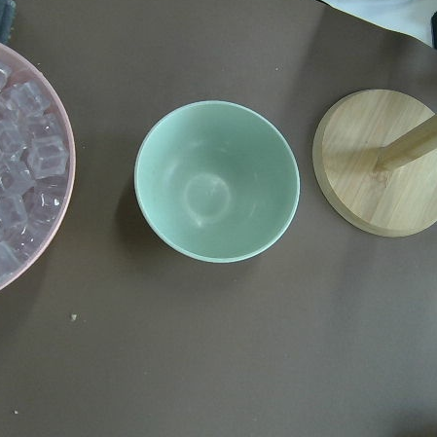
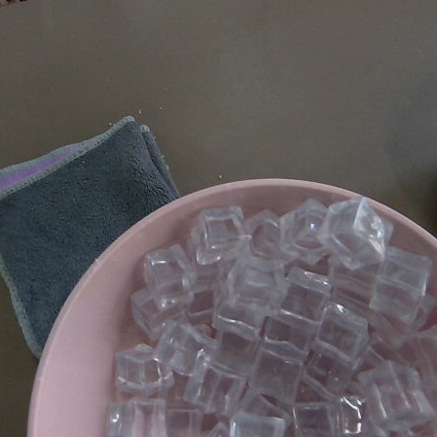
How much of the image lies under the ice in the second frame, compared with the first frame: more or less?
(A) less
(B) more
(A)
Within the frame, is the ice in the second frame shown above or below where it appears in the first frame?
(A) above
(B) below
(B)
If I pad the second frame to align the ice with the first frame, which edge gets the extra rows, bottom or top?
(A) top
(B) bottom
(B)
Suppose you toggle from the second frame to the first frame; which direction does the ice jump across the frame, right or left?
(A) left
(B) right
(A)
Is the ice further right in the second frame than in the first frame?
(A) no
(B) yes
(B)
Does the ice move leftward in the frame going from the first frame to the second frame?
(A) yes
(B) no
(B)
